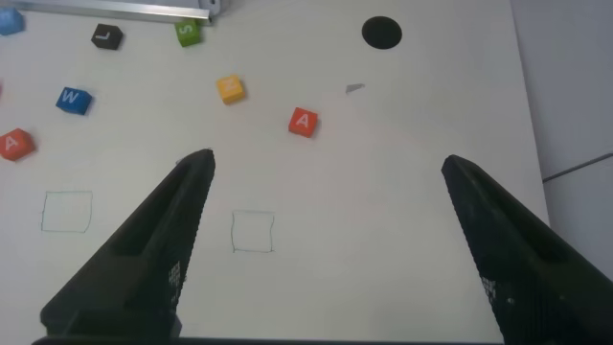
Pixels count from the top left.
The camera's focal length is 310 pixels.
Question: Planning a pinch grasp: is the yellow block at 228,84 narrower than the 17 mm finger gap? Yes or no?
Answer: No.

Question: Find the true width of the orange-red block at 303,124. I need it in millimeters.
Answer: 33

